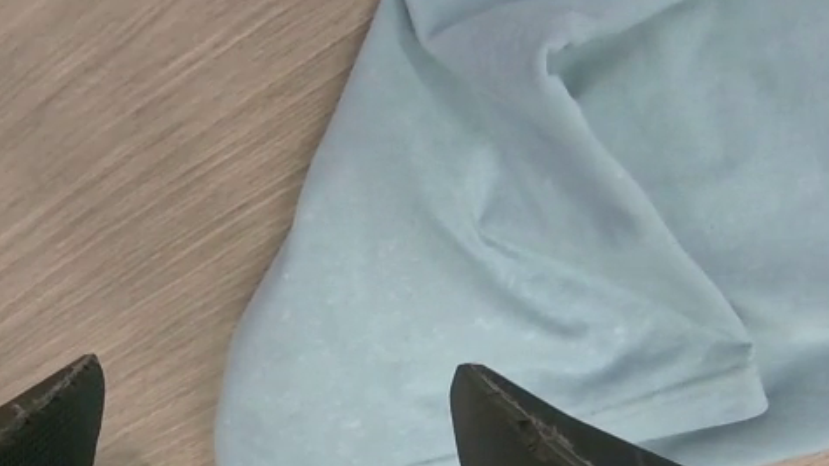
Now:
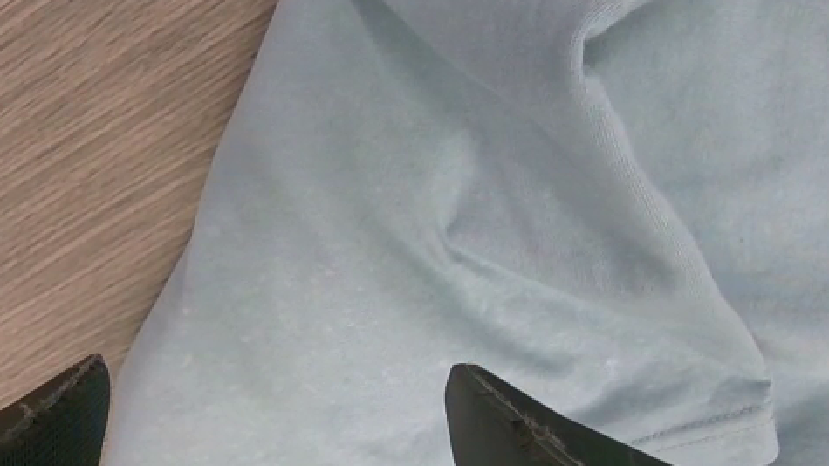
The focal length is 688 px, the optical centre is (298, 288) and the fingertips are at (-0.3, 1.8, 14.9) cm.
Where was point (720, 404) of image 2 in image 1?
[711, 364]
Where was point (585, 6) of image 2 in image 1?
[547, 34]
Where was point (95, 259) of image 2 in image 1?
[218, 251]
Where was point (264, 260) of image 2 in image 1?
[344, 240]
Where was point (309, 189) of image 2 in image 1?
[377, 185]
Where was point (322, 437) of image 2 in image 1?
[386, 390]
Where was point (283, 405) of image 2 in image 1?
[357, 360]
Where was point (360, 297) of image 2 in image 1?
[415, 266]
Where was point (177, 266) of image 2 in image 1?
[282, 245]
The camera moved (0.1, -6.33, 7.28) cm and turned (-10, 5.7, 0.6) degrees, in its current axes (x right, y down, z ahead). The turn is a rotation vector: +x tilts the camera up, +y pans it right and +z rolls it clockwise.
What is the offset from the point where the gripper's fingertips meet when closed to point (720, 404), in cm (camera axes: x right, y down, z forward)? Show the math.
Same point in image 1: (711, 364)
Lens distortion: small
Without the rotation = (711, 364) rotated by (10, -5.7, -0.6) degrees = (622, 239)
Shift in y = 239 − 404 = -165 px
Pixels from centre = 239 − 288 = -49 px
Depth = (focal length × move down − pixels from centre × move ahead) / shift = (688 × (-6.33) − (-49) × 7.28) / (-165) = (-4355.04 − (-356.72)) / (-165) = -3998.32 / (-165) = 24.2 cm
Right of the camera ≈ 15.0 cm
Down from the camera ≈ 4.2 cm
From the fingertips = (right, down, depth) − fingertips = (15.0, 4.2, 24.2) − (-0.3, 1.8, 14.9) = (15.3, 2.4, 9.3) cm
Is that point where the fingertips would close? no
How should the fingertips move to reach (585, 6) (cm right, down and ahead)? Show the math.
Same point in image 1: (547, 34)
Lens distortion: small
Without the rotation = (547, 34) rotated by (10, -5.7, -0.6) degrees = (486, -105)
Shift in y = -105 − 6 = -111 px
Pixels from centre = -105 − 288 = -393 px
Depth = (focal length × move down − pixels from centre × move ahead) / shift = (688 × (-6.33) − (-393) × 7.28) / (-111) = (-4355.04 − (-2861.04)) / (-111) = -1494 / (-111) = 13.5 cm
Right of the camera = (x − centre x) × depth / focal length = (585 − 298) × 13.5 / 688 = 5.6 cm
Down from the camera = (y − centre y) × depth / focal length = (6 − 288) × 13.5 / 688 = -5.5 cm
From the fingertips = (right, down, depth) − fingertips = (5.6, -5.5, 13.5) − (-0.3, 1.8, 14.9) = (5.9, -7.3, -1.4) cm
Is that point where the fingertips would close? no
